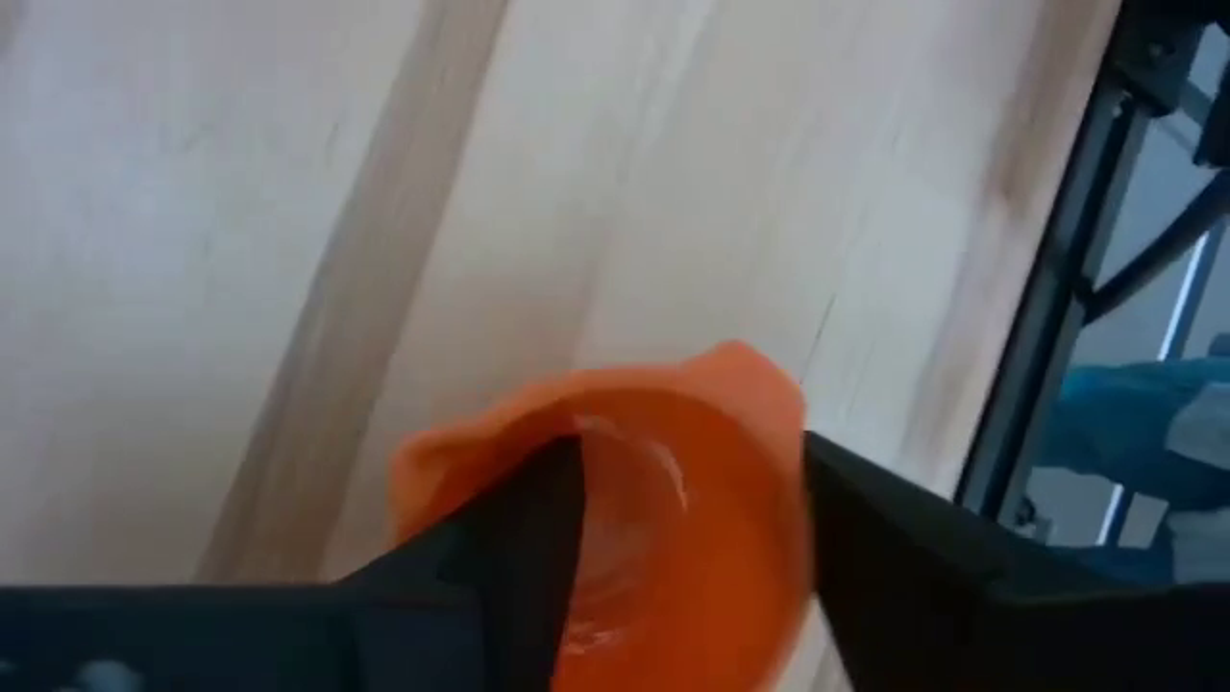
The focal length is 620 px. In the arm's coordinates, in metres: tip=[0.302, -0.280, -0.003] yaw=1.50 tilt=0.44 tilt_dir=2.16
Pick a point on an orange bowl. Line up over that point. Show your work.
Orange bowl: pixel (771, 452)
Spot straight below the gripper: (678, 460)
Gap right in the picture ≈ 0.006 m
Gap up in the picture ≈ 0.005 m
Picture right, in the arm's axes = (cos(yaw), sin(yaw)) = (cos(1.50), sin(1.50)) = (0.071, 0.997)
Picture up, in the arm's axes = (-sin(yaw), cos(yaw)) = (-0.997, 0.071)
Move = gap right × picture right + gap up × picture up = 0.006 × (0.071, 0.997) + 0.005 × (-0.997, 0.071) = (-0.005, 0.006) m
Target = tip + move = (0.302, -0.280) + (-0.005, 0.006) = (0.297, -0.274) m
Length of the move = √((-0.005)² + 0.006²) = 0.008 m
Lined up before the move (within 0.02 m)? 0.008 < 0.02, so yes
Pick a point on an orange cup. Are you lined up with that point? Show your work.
Orange cup: pixel (671, 433)
Spot straight below the gripper: (678, 460)
Gap right in the picture ≈ -0.006 m
Gap up in the picture ≈ 0.008 m
Picture right, in the arm's axes = (cos(yaw), sin(yaw)) = (cos(1.50), sin(1.50)) = (0.071, 0.997)
Picture up, in the arm's axes = (-sin(yaw), cos(yaw)) = (-0.997, 0.071)
Move = gap right × picture right + gap up × picture up = -0.006 × (0.071, 0.997) + 0.008 × (-0.997, 0.071) = (-0.008, -0.005) m
Target = tip + move = (0.302, -0.280) + (-0.008, -0.005) = (0.294, -0.285) m
Length of the move = √((-0.008)² + (-0.005)²) = 0.009 m
Lined up (within 0.02 m)? 0.009 < 0.02, so yes
